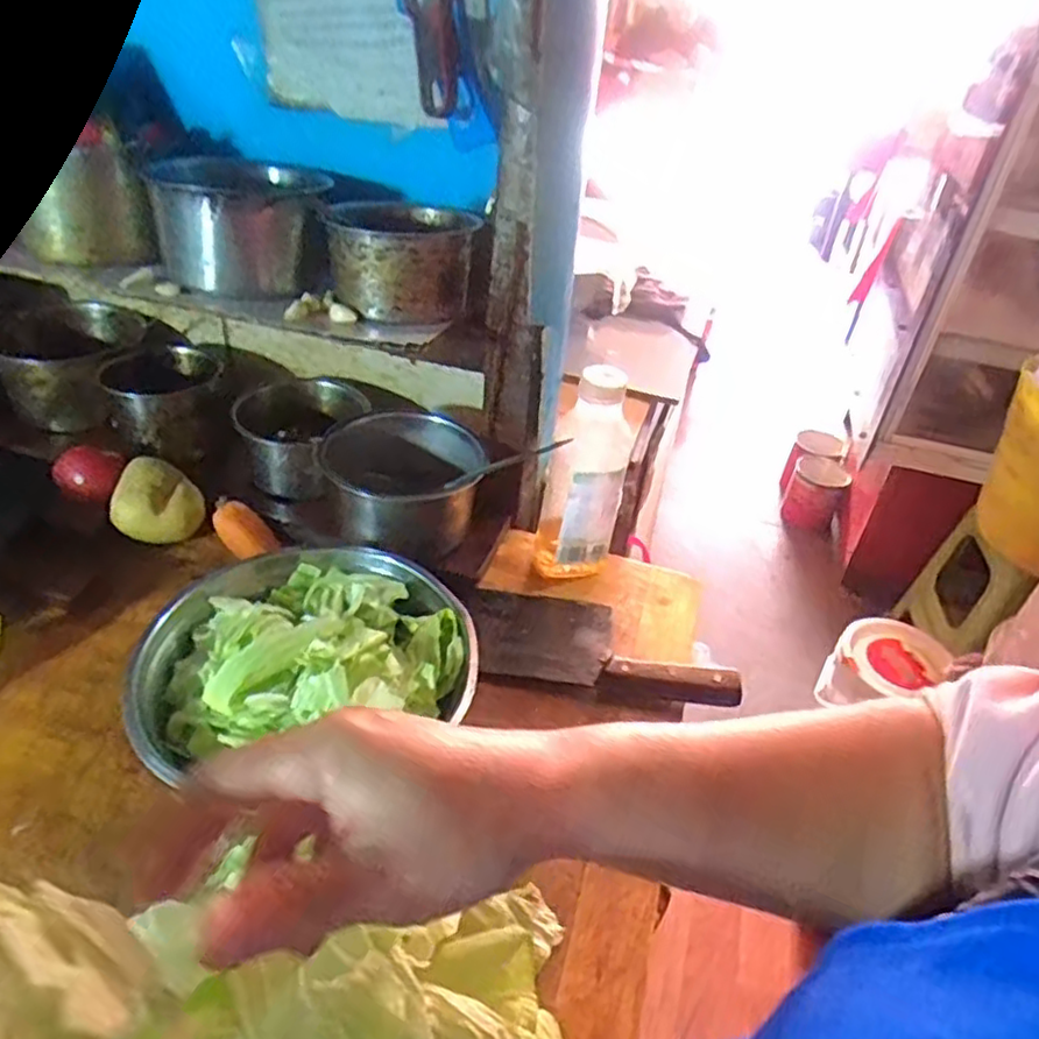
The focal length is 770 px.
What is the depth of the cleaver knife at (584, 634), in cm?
67.8
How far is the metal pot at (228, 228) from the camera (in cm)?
67.3
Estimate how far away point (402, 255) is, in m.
0.625
